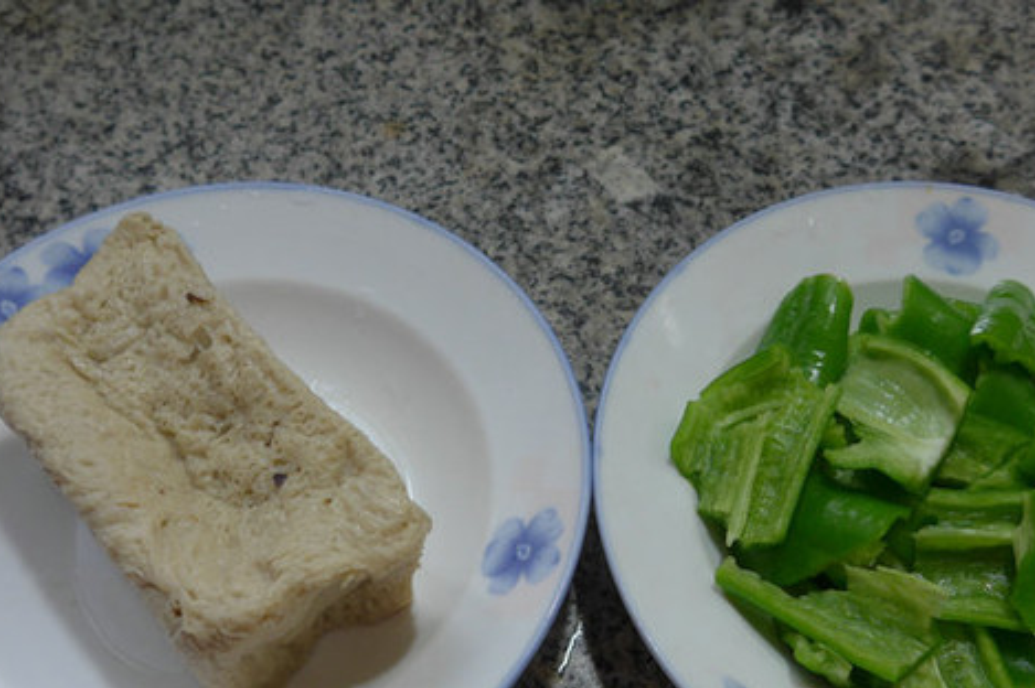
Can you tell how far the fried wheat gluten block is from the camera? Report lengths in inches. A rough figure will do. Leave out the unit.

15

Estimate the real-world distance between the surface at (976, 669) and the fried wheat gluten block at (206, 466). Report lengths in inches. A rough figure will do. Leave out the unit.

9

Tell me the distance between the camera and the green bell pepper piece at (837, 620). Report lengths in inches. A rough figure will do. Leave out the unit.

15

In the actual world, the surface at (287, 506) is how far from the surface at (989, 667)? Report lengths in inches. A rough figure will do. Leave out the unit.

8

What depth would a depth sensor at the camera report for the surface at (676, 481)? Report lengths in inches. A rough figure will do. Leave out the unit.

16

